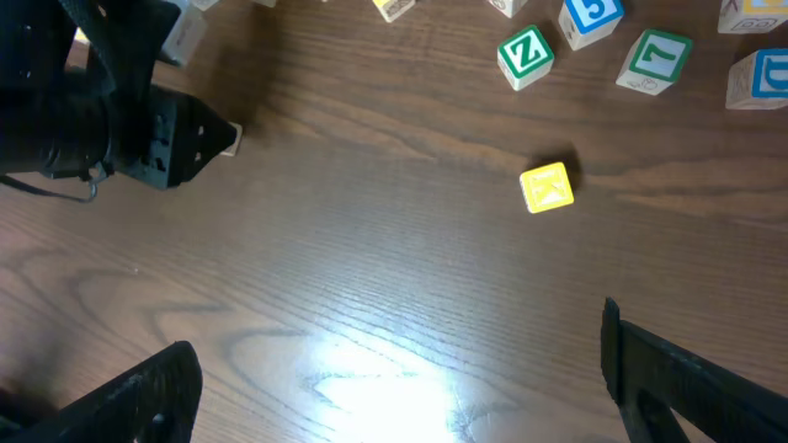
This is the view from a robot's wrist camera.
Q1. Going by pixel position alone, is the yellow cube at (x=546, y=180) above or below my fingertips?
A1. above

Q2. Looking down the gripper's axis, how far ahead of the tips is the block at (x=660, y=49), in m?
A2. 0.214 metres

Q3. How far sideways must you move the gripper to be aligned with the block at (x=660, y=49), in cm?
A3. right: 17.7 centimetres

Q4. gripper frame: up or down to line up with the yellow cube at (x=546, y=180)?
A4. down

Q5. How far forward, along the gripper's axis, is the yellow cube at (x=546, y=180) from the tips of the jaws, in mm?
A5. 200 millimetres

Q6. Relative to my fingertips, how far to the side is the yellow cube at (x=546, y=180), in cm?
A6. right: 11.0 centimetres

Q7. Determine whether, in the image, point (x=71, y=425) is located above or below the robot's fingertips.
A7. below

